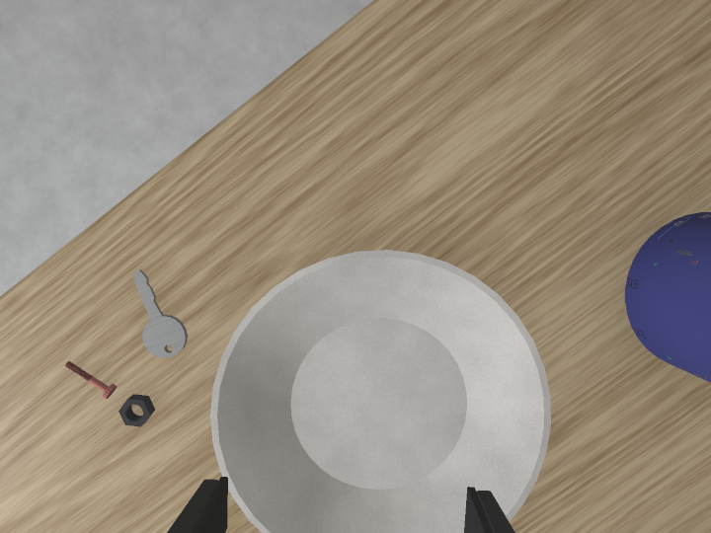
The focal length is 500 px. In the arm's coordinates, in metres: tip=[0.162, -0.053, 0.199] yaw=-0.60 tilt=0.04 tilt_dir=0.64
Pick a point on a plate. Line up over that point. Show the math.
Plate: at (378, 399)
Spot straight below the gripper: (349, 375)
Gap right in the picture: about 0.015 m
Gap up in the picture: about -0.011 m
Picture right, in the arm's axes = (cos(yaw), sin(yaw)) = (cos(-0.60), sin(-0.60)) = (0.825, -0.565)
Picture up, in the arm's axes = (-sin(yaw), cos(yaw)) = (0.565, 0.825)
Move = gap right * picture right + gap up * picture up = 0.015 * (0.825, -0.565) + (-0.011) * (0.565, 0.825) = (0.006, -0.018) m
Target = tip + move = (0.162, -0.053) + (0.006, -0.018) = (0.168, -0.071) m
Distance to move = sqrt(0.006^2 + (-0.018)^2) = 0.019 m
Lined up before moving (within 0.02 m)? 0.019 < 0.02, so yes
